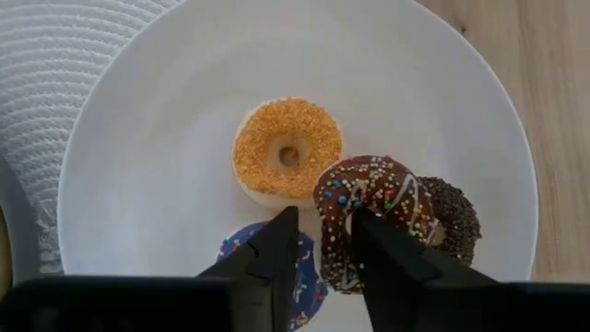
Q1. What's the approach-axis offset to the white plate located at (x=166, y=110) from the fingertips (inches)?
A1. 1.6 in ahead.

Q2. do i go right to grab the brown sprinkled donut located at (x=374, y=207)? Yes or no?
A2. yes

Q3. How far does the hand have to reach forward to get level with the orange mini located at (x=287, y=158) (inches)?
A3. 0.9 in.

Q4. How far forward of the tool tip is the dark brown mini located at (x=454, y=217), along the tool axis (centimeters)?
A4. 0.8 cm along the approach axis.

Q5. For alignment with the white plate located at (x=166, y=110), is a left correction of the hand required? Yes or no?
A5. yes

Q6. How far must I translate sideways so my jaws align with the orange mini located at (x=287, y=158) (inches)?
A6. It comes to 0.6 in left.

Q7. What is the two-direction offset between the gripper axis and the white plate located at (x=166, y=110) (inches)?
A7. Shift 2.8 in left and 1.3 in up.

